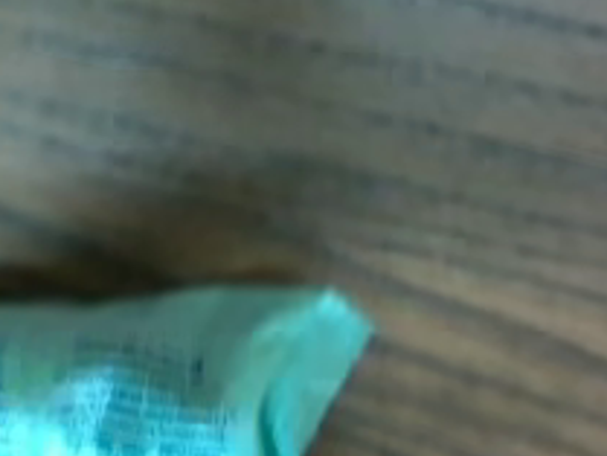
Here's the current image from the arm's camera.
Query: Find the distance between point (x=207, y=262) and the camera. Report lengths in mm. Leave out the unit.
Result: 139
Query: What's the distance from my viewpoint to point (x=576, y=236), in mm? Leave out the unit.
Result: 142
Query: Taking point (x=135, y=442) as the closer one, how much farther is point (x=489, y=405), in mm? Leave out the unit.
Result: 28
Query: Work out how far point (x=216, y=117) is from the camera's viewpoint. Report lengths in mm. Leave out the unit.
Result: 134
